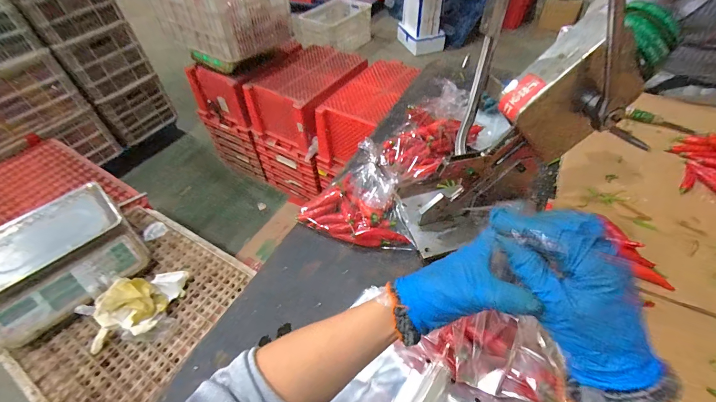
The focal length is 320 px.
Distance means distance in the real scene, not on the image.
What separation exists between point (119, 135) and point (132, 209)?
1.206 m

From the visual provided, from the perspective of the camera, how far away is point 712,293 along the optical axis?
20.16 inches

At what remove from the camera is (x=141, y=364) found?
0.713 meters

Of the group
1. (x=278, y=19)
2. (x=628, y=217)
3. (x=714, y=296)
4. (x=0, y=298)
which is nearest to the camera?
(x=714, y=296)

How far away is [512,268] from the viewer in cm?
24.6

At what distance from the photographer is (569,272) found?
219 millimetres

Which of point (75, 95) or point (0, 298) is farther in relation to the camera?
point (75, 95)

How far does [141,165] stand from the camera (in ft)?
6.630

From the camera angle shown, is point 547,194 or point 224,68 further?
point 224,68

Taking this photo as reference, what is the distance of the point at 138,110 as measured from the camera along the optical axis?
1.969 metres

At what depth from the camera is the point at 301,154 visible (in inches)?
59.65

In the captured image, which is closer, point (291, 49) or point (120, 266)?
point (120, 266)

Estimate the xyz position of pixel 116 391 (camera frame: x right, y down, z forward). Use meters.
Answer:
(-0.506, 0.399, 0.672)

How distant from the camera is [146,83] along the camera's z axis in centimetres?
195.3

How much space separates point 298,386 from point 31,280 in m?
0.803

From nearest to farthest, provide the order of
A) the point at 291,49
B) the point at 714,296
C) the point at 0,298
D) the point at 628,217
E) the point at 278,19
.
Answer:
the point at 714,296 → the point at 628,217 → the point at 0,298 → the point at 278,19 → the point at 291,49

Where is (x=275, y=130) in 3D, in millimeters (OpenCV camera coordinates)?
(-400, -345, 1565)

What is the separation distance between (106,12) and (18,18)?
354mm

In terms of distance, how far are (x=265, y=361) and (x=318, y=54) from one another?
1595mm

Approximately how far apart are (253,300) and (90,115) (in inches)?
71.81

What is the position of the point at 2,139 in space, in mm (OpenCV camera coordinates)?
(-1571, -270, 1419)

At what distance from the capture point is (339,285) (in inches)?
23.09

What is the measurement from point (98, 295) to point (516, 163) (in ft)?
3.220
